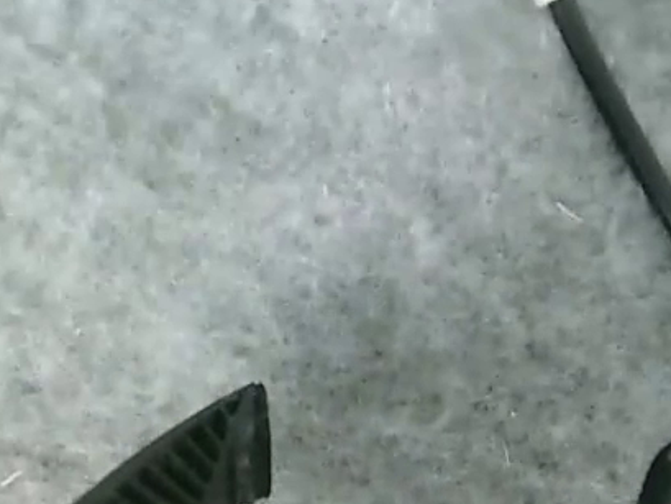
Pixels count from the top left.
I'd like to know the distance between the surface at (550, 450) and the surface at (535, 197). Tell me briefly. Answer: Approximately 5.3 cm.
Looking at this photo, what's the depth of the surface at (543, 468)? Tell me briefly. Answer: 15.6 cm or so.
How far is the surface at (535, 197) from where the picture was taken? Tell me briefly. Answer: Depth: 15.4 cm.
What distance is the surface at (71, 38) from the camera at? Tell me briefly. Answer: About 13.8 cm from the camera.
